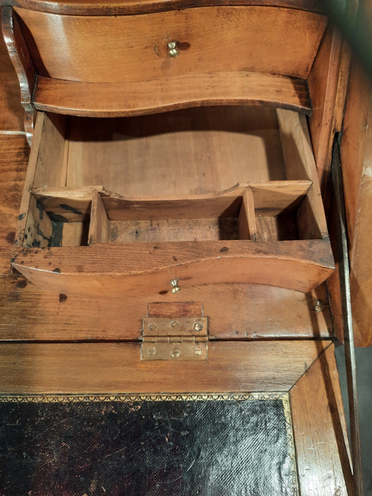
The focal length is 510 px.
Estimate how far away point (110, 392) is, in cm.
44.6
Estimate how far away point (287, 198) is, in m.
0.461
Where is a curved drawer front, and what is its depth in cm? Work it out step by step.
Pixel: (166, 28)
Endpoints: (30, 46), (320, 38)
Span in pixels = sqrt((320 - 30)**2 + (46 - 38)**2) = 290 px
Real span ~ 24.0 cm
Distance from the camera = focal length * real span / span in pixels = 510 * 24.0 / 290 = 42.2 cm
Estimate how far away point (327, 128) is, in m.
0.438
